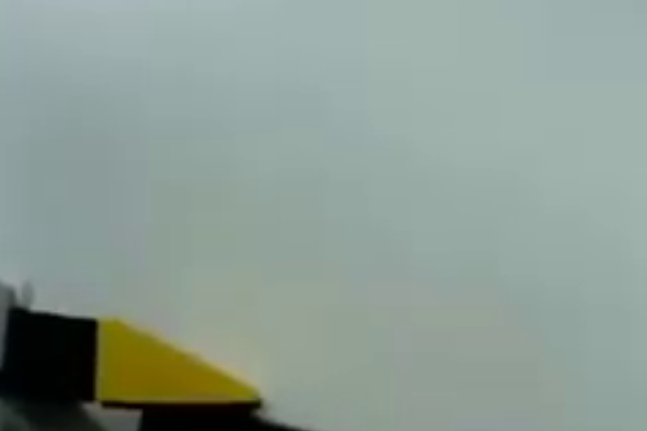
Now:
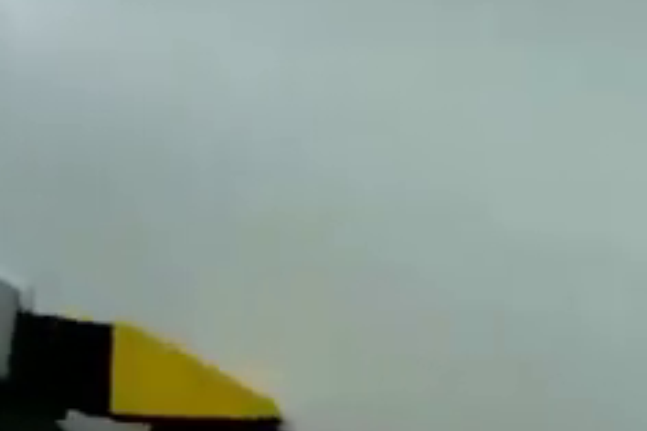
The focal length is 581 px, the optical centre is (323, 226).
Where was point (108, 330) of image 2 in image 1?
[93, 325]
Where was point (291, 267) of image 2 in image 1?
[281, 249]
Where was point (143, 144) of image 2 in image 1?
[149, 123]
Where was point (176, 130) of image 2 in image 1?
[179, 109]
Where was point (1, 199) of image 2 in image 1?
[23, 178]
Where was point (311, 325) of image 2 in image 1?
[297, 307]
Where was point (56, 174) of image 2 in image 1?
[71, 154]
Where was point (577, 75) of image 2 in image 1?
[575, 49]
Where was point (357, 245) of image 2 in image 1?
[343, 228]
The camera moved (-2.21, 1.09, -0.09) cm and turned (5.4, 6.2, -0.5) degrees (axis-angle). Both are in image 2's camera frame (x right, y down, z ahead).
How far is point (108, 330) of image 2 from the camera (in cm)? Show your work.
In image 1: (93, 325)
Lens distortion: too large to triangulate
Estimated depth ≈ 12.4 cm
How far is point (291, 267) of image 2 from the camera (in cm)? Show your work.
In image 1: (281, 249)
Lens distortion: small
Corrected for the turn = (281, 249) rotated by (-5.4, -6.2, 0.5) degrees = (216, 304)
Disparity in x = 216 - 291 = -75 px
Pixels from centre = 216 - 323 = -107 px
Depth = (focal length × move right - pixels from centre × move ahead) / disparity = (581 × (-2.21) - (-107) × (-0.09)) / (-75) = (-1284.01 - 9.63) / (-75) = -1293.64 / (-75) = 17.2 cm
